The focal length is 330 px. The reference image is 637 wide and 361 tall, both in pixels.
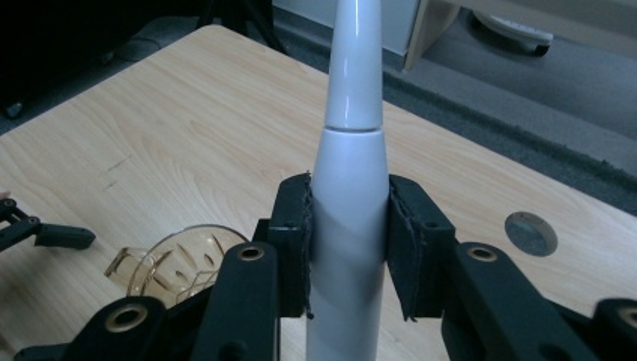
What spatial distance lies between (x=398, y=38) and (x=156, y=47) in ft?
3.554

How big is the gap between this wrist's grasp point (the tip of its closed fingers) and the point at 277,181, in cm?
24.8

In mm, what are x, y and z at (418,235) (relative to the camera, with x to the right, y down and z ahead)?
(23, 13, 74)

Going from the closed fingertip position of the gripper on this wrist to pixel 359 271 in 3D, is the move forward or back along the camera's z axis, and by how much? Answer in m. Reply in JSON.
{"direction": "back", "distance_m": 0.021}

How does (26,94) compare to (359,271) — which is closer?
(359,271)

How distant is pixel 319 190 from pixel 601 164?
143.1cm

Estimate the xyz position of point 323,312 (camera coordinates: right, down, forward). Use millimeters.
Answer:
(2, 39, 96)

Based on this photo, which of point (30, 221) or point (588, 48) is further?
point (588, 48)

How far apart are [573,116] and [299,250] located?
157.0cm

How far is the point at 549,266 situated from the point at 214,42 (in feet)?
1.714

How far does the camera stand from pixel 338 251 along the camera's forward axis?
90 mm

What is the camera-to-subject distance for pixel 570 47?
5.053 ft

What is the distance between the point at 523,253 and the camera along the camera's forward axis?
1.018 ft

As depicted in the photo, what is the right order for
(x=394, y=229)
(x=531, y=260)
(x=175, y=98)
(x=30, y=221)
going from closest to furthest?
(x=394, y=229)
(x=30, y=221)
(x=531, y=260)
(x=175, y=98)

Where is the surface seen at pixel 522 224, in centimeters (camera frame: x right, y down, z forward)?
(20.7, 4.5, 32.9)

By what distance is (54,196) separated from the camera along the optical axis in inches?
13.30

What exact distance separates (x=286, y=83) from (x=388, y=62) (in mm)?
1107

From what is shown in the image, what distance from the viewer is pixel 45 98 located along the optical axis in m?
1.295

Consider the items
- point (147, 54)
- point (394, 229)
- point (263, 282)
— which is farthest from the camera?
point (147, 54)

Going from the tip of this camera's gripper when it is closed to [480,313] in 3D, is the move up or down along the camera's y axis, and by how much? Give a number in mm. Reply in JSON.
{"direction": "down", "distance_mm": 17}

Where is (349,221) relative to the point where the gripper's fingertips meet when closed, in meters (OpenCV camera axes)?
(0.000, 0.005, -0.025)

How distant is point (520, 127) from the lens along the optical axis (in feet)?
4.001

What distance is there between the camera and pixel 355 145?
84 millimetres

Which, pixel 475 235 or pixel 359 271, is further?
pixel 475 235

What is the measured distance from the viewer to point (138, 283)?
0.197 meters

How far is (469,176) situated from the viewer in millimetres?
363

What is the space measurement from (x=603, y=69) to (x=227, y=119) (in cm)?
176.3
